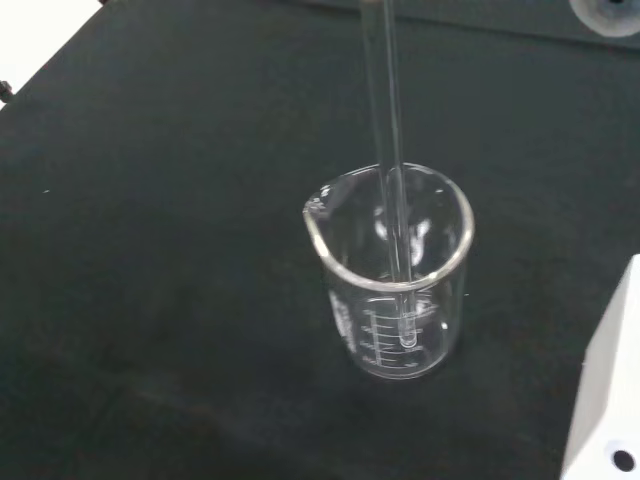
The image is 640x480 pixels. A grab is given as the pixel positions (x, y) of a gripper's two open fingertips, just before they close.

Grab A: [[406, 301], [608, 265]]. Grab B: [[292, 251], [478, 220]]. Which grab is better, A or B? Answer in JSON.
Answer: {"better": "B", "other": "finger_hits_object"}

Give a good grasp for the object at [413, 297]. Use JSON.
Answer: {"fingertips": [[291, 264], [489, 250]]}

